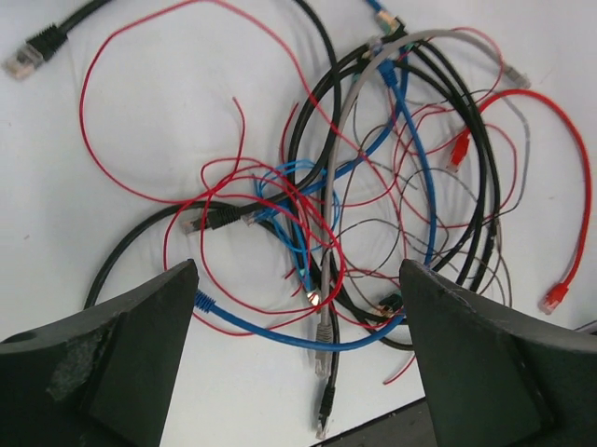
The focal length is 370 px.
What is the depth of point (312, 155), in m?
0.313
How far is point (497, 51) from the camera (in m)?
0.395
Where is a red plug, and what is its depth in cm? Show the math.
Pixel: (556, 295)
Edge pixels: (542, 311), (565, 285)
Size in the image = √((565 - 542)² + (311 - 285)²) = 35 px
Physical size ≈ 4.2 cm
Distance = focal length × physical size / size in the image = 370 × 4.2 / 35 = 44.4 cm
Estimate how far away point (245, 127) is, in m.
0.292
